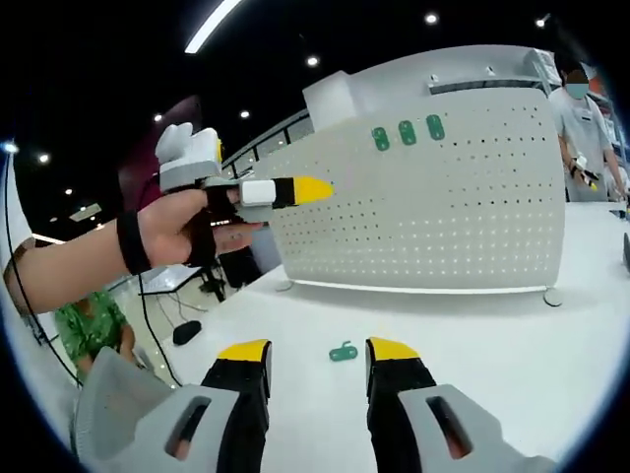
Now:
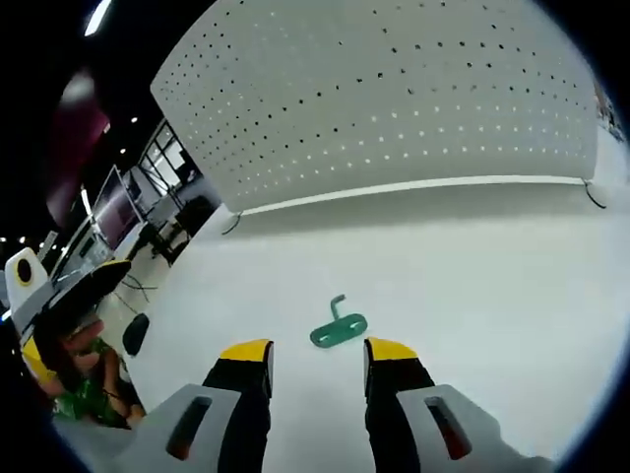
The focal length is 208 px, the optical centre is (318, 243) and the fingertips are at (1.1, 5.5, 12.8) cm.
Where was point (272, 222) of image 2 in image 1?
[317, 294]
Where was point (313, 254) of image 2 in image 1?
[339, 319]
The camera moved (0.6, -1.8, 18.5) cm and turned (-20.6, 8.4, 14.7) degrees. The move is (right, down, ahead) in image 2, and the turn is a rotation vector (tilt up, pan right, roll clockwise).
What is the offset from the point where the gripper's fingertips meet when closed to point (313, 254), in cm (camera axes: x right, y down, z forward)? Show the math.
Match in image 1: (339, 319)
Lens distortion: too large to triangulate
Estimated depth ≈ 24.3 cm
Right of the camera = (x - centre x) * depth / focal length = (313 - 318) * 24.3 / 208 = -0.6 cm
Down from the camera = (y - centre y) * depth / focal length = (254 - 243) * 24.3 / 208 = 1.3 cm
From the fingertips = (right, down, depth) - fingertips = (-0.6, 1.3, 24.3) - (1.1, 5.5, 12.8) = (-1.7, -4.2, 11.5) cm
Between the fingers? no
